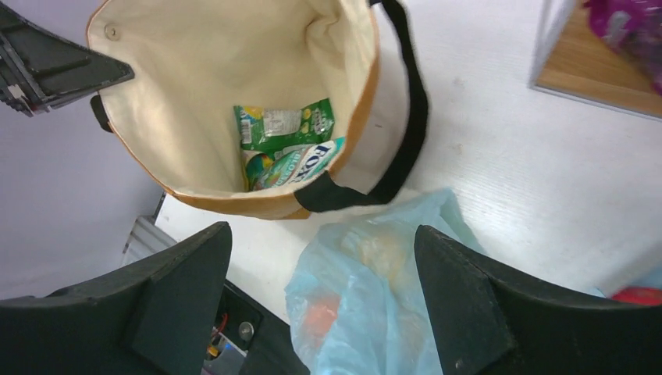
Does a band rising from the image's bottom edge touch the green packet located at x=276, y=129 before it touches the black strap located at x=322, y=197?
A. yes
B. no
B.
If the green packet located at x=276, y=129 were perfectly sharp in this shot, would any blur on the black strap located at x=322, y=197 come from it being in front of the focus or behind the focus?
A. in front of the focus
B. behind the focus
A.
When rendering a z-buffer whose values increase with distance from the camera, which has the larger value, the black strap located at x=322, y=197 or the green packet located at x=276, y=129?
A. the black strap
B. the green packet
B.
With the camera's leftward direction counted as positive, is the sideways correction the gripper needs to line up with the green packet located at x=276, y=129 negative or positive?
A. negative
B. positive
B.
